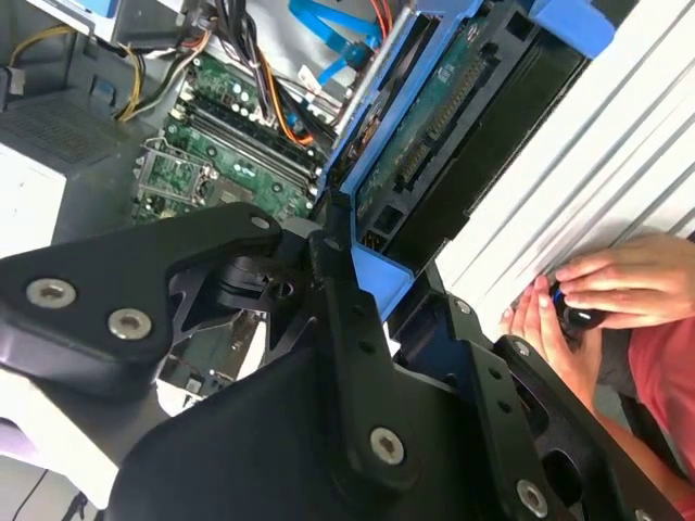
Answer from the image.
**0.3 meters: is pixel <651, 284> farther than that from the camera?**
yep

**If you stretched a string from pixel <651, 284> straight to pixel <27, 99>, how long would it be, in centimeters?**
59.4 centimeters

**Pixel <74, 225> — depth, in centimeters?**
36.6 centimeters

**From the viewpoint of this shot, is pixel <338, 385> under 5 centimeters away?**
nope

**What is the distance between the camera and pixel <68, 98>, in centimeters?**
40.1 centimeters

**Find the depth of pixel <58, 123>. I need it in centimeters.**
35.8 centimeters

